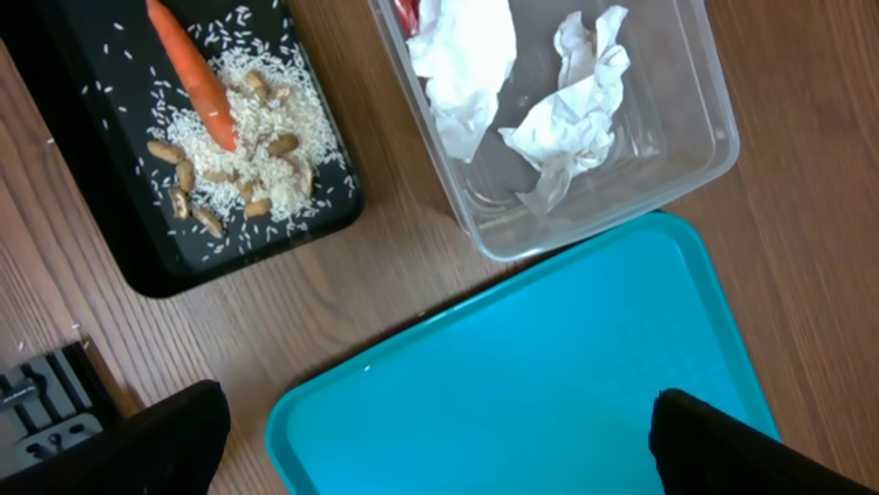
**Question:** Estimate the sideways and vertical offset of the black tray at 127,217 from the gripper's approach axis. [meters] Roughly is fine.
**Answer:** left 0.24 m / down 0.06 m

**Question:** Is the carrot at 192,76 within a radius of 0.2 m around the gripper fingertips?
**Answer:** no

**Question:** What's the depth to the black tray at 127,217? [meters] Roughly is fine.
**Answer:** about 0.34 m

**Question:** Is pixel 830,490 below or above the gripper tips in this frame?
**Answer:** below

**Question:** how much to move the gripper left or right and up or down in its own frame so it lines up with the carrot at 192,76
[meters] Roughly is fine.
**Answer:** left 0.18 m / up 0.04 m

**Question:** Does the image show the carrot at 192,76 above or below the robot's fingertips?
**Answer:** above

